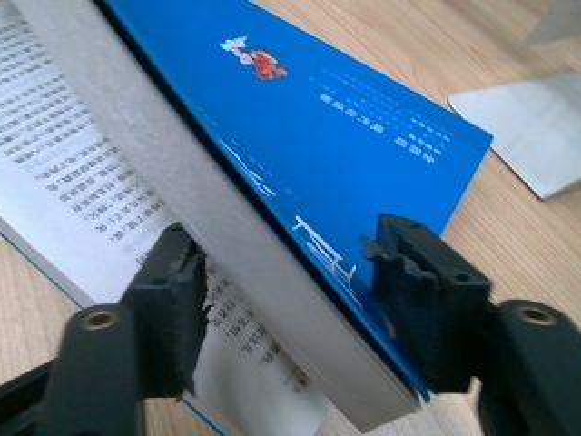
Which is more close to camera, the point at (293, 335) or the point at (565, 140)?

point at (293, 335)

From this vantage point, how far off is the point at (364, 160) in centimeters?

18.5

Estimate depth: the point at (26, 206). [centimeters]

14.1

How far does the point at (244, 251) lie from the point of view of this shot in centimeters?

8.2

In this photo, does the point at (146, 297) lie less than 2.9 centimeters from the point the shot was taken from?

No

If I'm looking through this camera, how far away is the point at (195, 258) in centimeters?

8.4

